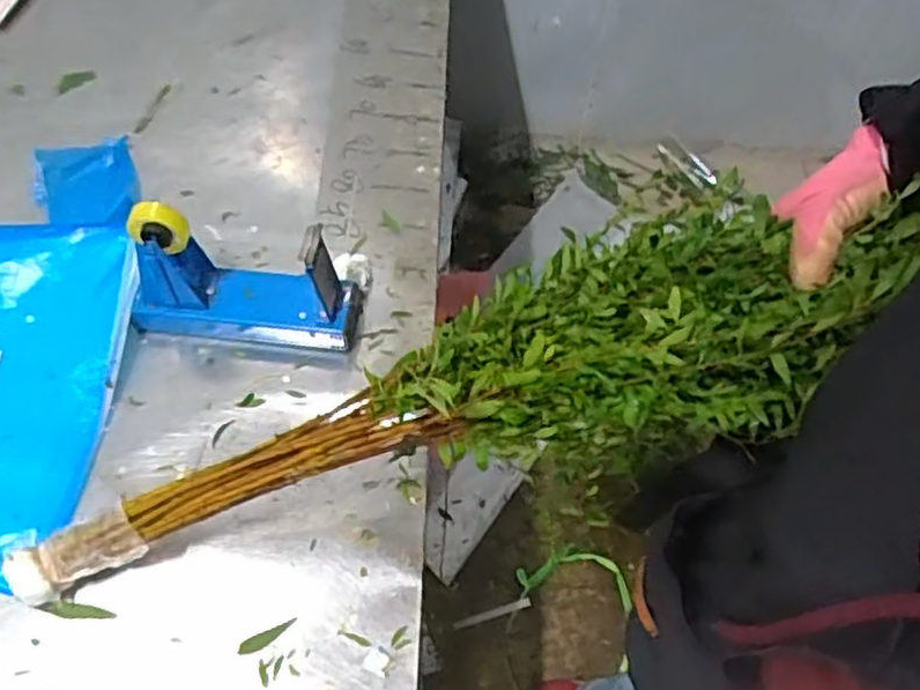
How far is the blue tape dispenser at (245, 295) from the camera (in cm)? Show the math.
Endpoints: (137, 264), (364, 293)
Real size: about 20.1 cm
Apparent size = sqrt((364 - 137)^2 + (293 - 264)^2) = 229 px
Focal length: about 780 px
Depth = focal length * real size / apparent size = 780 * 20.1 / 229 = 68.5 cm
